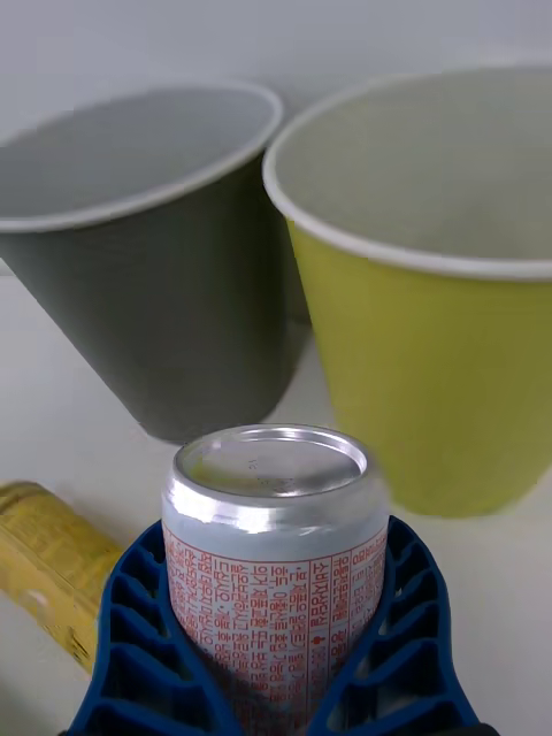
Between the spot at pixel 91,286 and the spot at pixel 291,66, which is at greater depth? spot at pixel 291,66
Between the spot at pixel 100,386 and the spot at pixel 257,569, which is at greater depth? spot at pixel 100,386
Between the spot at pixel 501,375 and the spot at pixel 25,62, which is at greater depth? spot at pixel 25,62
